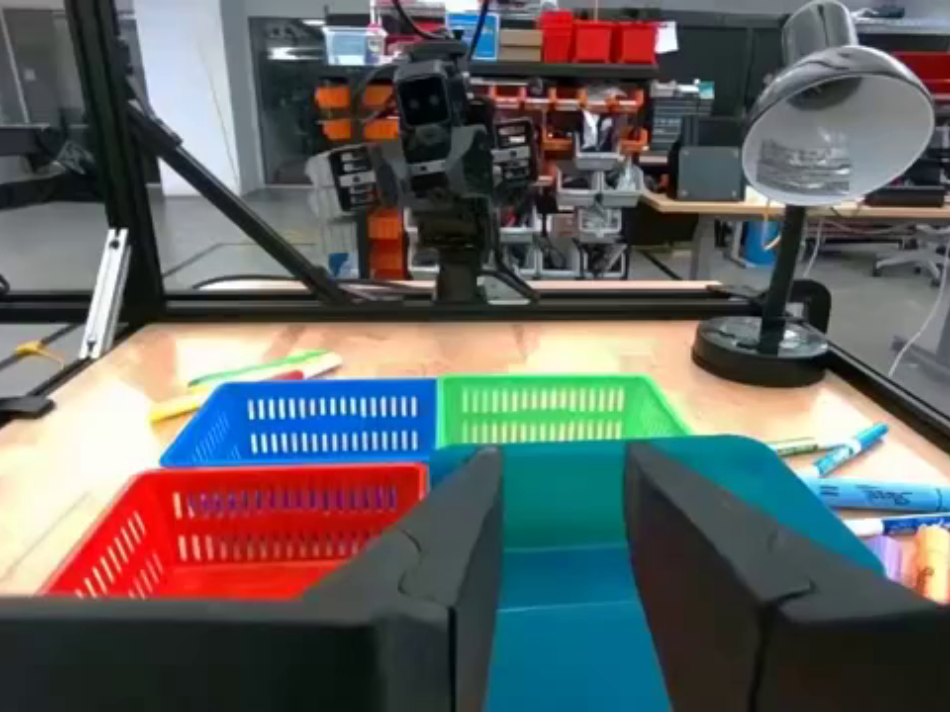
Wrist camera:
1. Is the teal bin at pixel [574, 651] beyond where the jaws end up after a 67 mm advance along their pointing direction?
yep
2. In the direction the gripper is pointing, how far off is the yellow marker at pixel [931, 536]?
~20.4 cm
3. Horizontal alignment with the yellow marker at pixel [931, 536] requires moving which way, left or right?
right
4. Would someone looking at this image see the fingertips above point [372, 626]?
yep
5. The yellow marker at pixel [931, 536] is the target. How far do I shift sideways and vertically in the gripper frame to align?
right by 23.4 cm, then down by 16.4 cm
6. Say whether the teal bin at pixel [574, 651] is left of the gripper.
nope
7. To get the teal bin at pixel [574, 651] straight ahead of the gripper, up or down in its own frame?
down
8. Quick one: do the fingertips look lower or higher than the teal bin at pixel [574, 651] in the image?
higher
